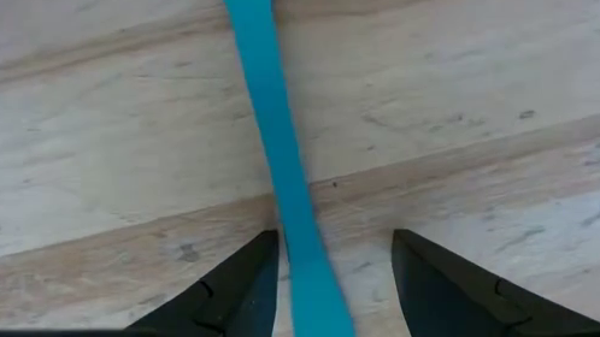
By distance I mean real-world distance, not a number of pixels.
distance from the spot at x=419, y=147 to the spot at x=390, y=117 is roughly 11 millimeters
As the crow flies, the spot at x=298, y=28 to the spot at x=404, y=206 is 52 millimeters.
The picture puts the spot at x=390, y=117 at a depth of 95 millimeters.
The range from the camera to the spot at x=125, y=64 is 87 millimeters.
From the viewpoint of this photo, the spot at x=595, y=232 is 106 millimeters away.
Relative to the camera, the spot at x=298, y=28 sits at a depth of 88 millimeters.
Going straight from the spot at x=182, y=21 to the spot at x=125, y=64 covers 17 millimeters.
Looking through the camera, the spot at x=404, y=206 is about 102 millimeters away.
